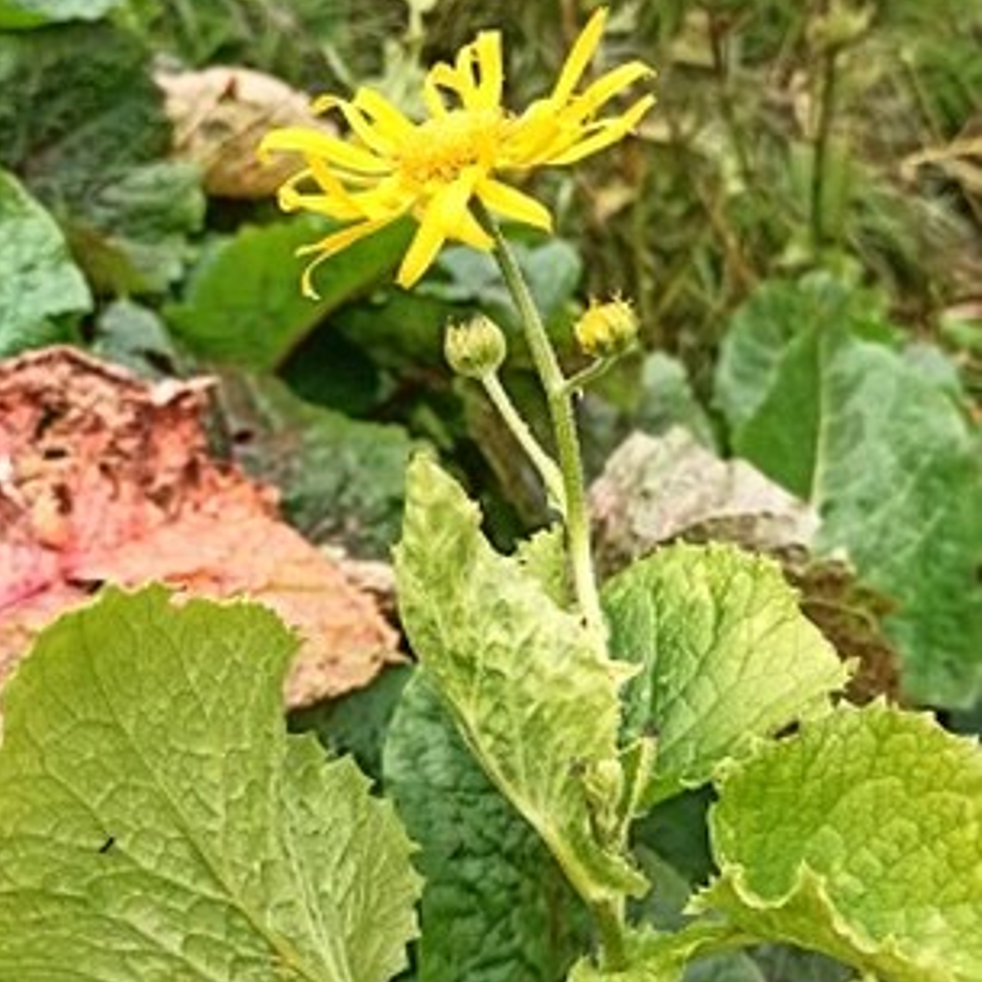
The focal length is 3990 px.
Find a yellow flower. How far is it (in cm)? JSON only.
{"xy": [452, 152], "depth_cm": 61.2}
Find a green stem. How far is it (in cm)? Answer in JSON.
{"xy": [561, 439], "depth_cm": 59.7}
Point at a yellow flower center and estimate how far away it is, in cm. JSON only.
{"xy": [452, 146], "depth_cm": 61.2}
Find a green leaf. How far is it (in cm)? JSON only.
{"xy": [169, 858], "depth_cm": 61.3}
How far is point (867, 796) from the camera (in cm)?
58.5
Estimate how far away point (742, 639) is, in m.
0.64
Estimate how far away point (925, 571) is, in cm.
90.9
